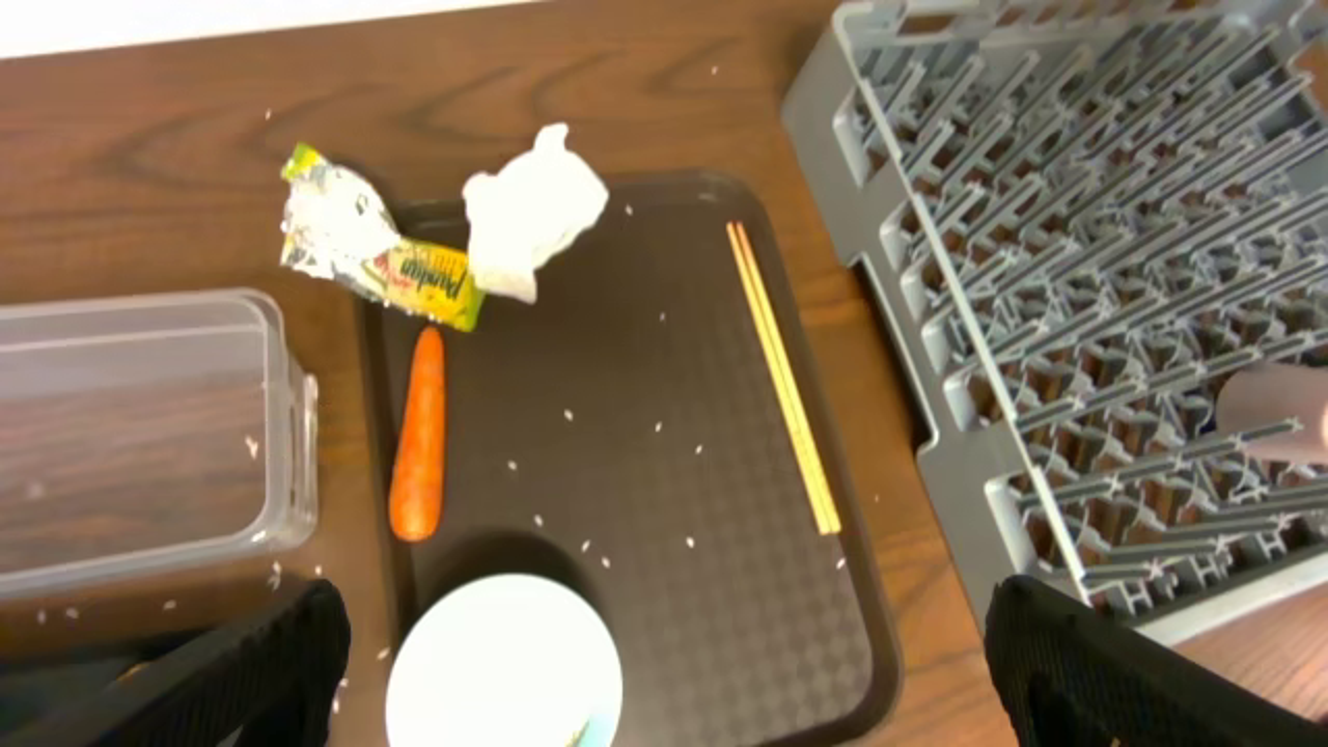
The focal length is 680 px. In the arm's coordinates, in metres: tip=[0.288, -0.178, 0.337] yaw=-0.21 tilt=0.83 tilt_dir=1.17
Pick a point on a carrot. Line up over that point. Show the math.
Carrot: pixel (418, 469)
Spot straight below the gripper: (554, 622)
Offset right in the image ~ -0.085 m
Offset up in the image ~ 0.083 m
Image right, in the arm's axes = (cos(yaw), sin(yaw)) = (cos(-0.21), sin(-0.21)) = (0.978, -0.208)
Image up, in the arm's axes = (-sin(yaw), cos(yaw)) = (0.208, 0.978)
Move = offset right * image right + offset up * image up = -0.085 * (0.978, -0.208) + 0.083 * (0.208, 0.978) = (-0.066, 0.099) m
Target = tip + move = (0.288, -0.178) + (-0.066, 0.099) = (0.222, -0.079) m
Length of the move = sqrt((-0.066)**2 + 0.099**2) = 0.119 m
Lined up before moving (within 0.02 m)? 0.119 >= 0.02, so no
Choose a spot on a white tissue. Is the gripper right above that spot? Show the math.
White tissue: pixel (532, 206)
Spot straight below the gripper: (554, 622)
Offset right in the image ~ -0.034 m
Offset up in the image ~ 0.273 m
Image right, in the arm's axes = (cos(yaw), sin(yaw)) = (cos(-0.21), sin(-0.21)) = (0.978, -0.208)
Image up, in the arm's axes = (-sin(yaw), cos(yaw)) = (0.208, 0.978)
Move = offset right * image right + offset up * image up = -0.034 * (0.978, -0.208) + 0.273 * (0.208, 0.978) = (0.024, 0.274) m
Target = tip + move = (0.288, -0.178) + (0.024, 0.274) = (0.312, 0.096) m
Length of the move = sqrt(0.024**2 + 0.274**2) = 0.275 m
Lined up (within 0.02 m)? 0.275 >= 0.02, so no
